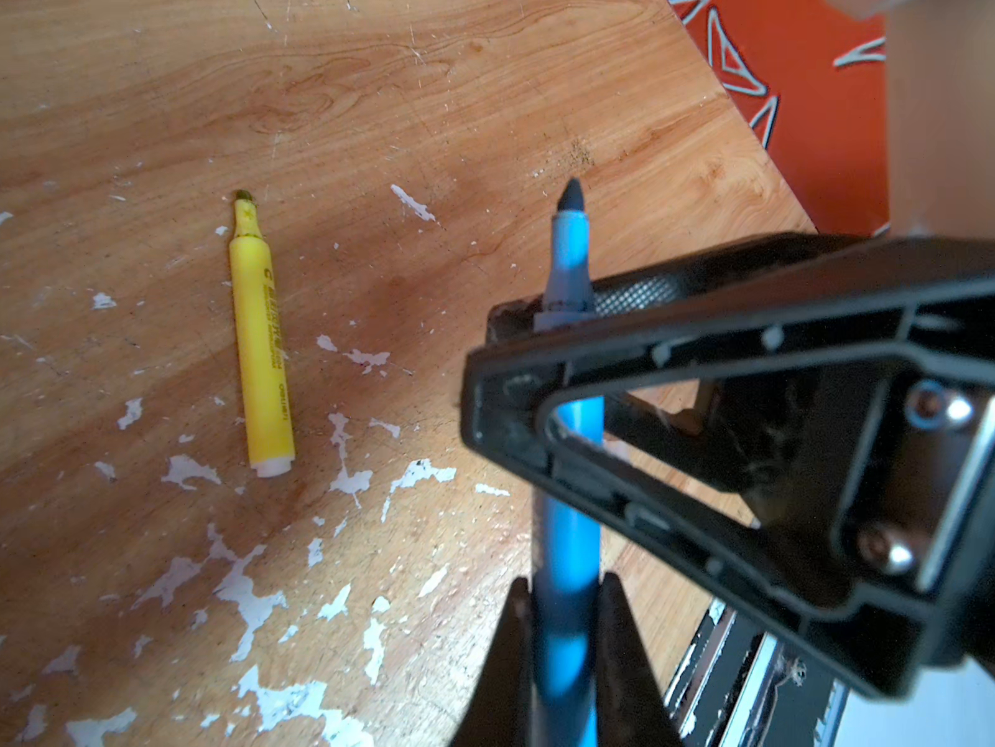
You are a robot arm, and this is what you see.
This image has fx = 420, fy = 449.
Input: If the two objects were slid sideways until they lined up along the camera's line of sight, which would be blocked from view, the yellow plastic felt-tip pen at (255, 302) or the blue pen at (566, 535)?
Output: the yellow plastic felt-tip pen
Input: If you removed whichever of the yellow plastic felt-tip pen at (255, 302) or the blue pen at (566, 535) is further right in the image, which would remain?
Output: the yellow plastic felt-tip pen
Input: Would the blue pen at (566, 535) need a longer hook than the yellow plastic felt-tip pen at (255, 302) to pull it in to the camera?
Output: no
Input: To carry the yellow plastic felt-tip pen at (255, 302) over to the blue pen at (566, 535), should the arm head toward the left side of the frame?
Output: no
